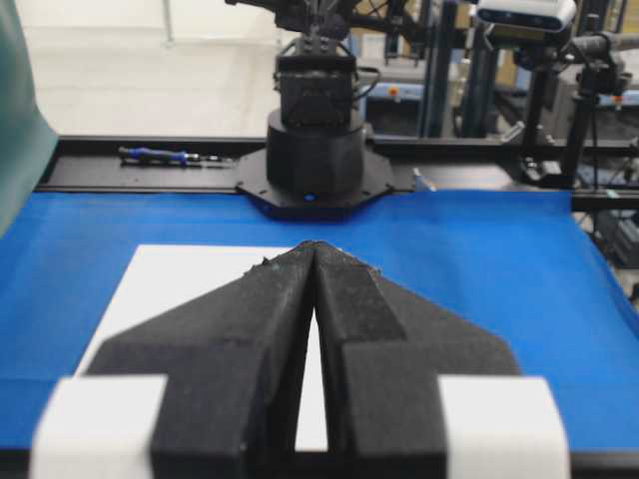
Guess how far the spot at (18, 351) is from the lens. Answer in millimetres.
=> 91 millimetres
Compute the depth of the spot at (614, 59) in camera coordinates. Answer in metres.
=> 0.779 metres
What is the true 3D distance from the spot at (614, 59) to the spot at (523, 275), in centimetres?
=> 32.7 centimetres
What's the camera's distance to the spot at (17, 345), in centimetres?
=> 9.2 centimetres
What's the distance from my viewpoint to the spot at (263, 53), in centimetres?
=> 364.8 centimetres
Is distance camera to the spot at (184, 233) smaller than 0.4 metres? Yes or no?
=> no
